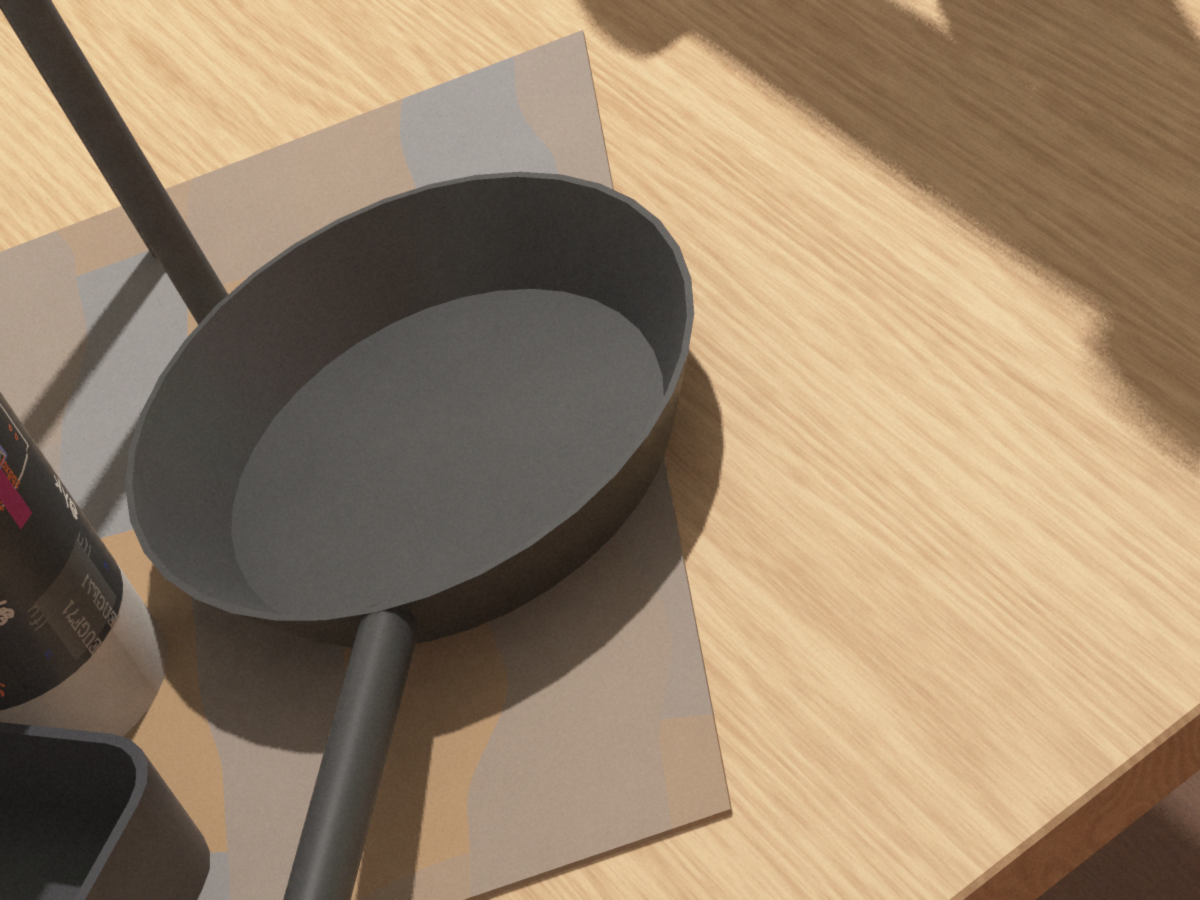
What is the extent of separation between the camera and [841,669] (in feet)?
3.972

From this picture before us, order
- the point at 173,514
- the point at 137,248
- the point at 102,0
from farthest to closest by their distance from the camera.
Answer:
the point at 102,0
the point at 137,248
the point at 173,514

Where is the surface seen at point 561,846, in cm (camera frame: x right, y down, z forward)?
(-1.3, 13.9, 119.7)

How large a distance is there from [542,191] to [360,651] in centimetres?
25.0

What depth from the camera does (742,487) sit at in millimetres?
1294

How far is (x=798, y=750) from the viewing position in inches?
46.91

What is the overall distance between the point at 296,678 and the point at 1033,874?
0.316 m

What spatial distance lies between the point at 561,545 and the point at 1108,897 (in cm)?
94.9

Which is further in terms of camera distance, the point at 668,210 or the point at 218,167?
the point at 218,167

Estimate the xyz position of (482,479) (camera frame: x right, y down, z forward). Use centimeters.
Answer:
(-4.6, 1.2, 134.0)

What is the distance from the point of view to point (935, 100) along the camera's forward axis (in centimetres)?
141.2

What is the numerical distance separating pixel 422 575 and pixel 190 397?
5.73 inches

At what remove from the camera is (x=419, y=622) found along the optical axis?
1.269 meters

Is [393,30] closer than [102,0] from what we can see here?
Yes

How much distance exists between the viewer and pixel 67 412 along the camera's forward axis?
4.840 feet

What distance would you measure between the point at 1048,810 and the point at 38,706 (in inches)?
15.59

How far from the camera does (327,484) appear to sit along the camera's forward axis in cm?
137.2

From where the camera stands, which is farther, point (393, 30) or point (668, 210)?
point (393, 30)

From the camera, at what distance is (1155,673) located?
1.157 metres

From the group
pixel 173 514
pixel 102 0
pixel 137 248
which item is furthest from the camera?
pixel 102 0

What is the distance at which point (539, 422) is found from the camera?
4.435 ft

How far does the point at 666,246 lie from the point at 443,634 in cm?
17.8

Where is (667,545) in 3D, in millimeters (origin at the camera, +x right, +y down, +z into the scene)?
(25, 36, 1283)
